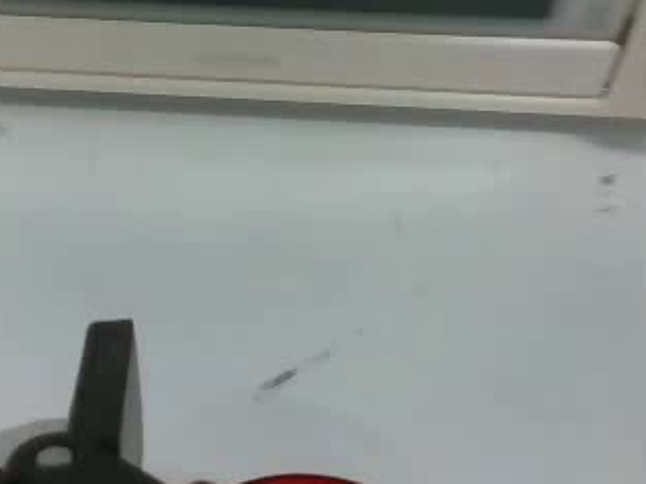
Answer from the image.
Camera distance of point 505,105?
0.692 m

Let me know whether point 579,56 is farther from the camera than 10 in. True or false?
True

